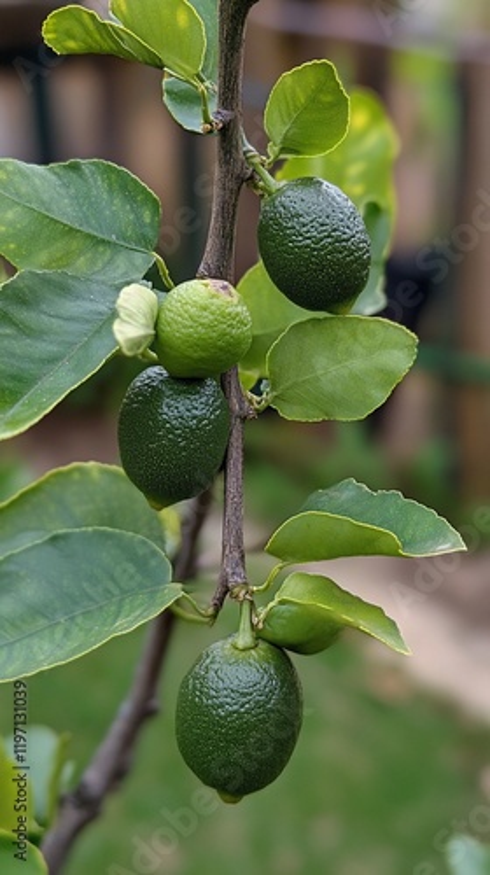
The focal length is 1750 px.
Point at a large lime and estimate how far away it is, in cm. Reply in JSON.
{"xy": [238, 716], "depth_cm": 63.5}
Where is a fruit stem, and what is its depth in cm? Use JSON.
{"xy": [245, 625], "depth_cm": 65.6}
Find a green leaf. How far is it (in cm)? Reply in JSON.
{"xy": [361, 527], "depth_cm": 61.9}
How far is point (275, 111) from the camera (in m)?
0.665
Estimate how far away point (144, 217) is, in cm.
66.5
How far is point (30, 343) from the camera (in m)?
0.627
